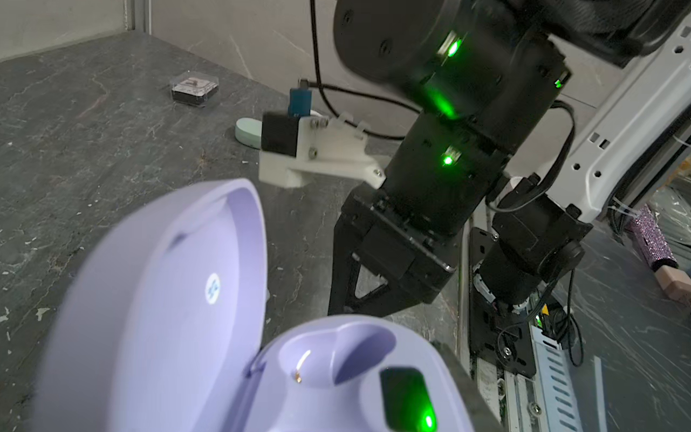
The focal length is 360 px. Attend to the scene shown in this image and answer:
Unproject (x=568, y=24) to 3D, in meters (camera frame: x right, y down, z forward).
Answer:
(0.092, -0.073, 0.138)

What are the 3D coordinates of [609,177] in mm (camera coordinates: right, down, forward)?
(253, -36, 337)

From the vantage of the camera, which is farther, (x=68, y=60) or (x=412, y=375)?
(x=68, y=60)

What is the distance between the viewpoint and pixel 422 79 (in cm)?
12.7

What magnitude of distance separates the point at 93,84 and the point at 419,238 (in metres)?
0.574

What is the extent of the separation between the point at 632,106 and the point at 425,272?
0.909 feet

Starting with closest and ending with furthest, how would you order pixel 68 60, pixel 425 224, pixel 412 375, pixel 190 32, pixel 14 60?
pixel 412 375 → pixel 425 224 → pixel 14 60 → pixel 68 60 → pixel 190 32

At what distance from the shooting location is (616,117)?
0.322 m

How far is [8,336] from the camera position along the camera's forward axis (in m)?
0.292

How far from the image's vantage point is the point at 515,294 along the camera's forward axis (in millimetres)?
432

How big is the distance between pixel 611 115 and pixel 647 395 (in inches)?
12.04

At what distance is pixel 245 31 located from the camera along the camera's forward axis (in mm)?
704

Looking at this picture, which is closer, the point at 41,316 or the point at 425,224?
the point at 425,224

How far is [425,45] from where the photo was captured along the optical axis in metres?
0.117

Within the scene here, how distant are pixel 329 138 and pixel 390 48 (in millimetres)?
111

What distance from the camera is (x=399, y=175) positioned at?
0.677ft

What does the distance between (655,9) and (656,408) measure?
0.447 metres

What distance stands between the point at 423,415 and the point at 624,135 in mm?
367

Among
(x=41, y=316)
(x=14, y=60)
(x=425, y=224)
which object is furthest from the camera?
(x=14, y=60)

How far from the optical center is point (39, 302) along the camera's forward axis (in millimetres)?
314

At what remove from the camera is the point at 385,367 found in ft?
0.247

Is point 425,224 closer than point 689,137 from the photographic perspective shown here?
Yes

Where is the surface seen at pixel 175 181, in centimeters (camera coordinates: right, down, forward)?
(-20.9, -4.2, 44.8)
